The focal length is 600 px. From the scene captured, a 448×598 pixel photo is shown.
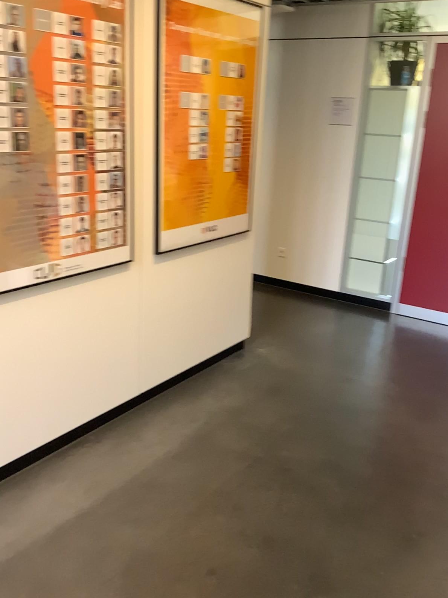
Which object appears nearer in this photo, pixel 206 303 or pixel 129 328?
pixel 129 328

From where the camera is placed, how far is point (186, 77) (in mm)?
3069

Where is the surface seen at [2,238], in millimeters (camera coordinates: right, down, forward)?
(-859, -235, 2332)

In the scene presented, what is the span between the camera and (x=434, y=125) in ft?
14.9

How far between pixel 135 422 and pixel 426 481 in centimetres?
145

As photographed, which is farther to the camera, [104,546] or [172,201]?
[172,201]

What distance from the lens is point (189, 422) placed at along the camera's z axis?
10.4ft

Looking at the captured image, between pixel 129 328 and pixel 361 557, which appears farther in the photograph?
pixel 129 328

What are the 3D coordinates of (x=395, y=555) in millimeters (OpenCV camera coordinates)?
(646, 964, 2276)

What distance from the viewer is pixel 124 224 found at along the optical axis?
2924mm

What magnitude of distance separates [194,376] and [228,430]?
64 cm

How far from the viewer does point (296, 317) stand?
15.8 feet

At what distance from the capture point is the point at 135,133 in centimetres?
282

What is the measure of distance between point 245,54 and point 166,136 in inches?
32.9

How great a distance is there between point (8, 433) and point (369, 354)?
8.22ft

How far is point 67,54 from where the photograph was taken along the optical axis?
2400 millimetres

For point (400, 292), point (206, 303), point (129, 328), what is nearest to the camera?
point (129, 328)

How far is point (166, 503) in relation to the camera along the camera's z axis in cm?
251

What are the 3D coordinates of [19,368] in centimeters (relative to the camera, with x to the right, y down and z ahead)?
(-87, 30, 257)

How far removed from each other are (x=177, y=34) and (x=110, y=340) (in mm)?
1545

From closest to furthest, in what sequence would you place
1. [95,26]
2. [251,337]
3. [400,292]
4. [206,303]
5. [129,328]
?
[95,26] < [129,328] < [206,303] < [251,337] < [400,292]

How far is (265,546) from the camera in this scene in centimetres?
229

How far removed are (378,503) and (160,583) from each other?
101 cm
